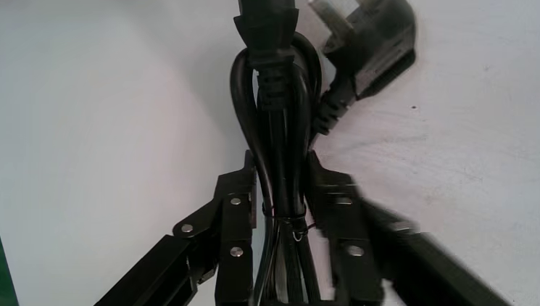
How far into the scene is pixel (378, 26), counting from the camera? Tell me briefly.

It's 11.8 centimeters away.

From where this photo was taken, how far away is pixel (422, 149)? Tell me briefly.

Its depth is about 15.0 centimeters.

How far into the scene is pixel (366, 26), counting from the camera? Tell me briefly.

Somewhere near 12.0 centimeters.

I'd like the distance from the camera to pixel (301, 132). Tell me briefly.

It's roughly 13.5 centimeters from the lens.

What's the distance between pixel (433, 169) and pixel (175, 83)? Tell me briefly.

Around 14.3 centimeters, point to point.

